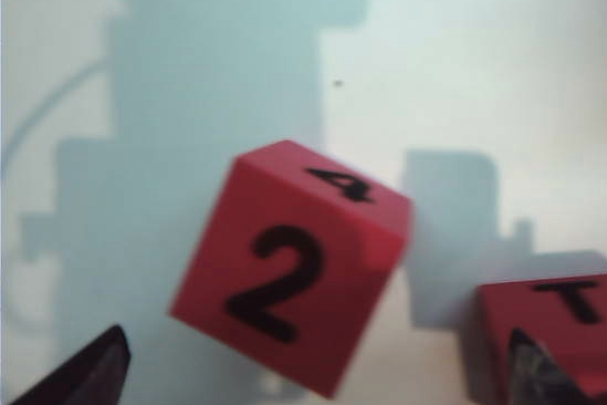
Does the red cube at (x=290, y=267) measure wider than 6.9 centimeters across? No
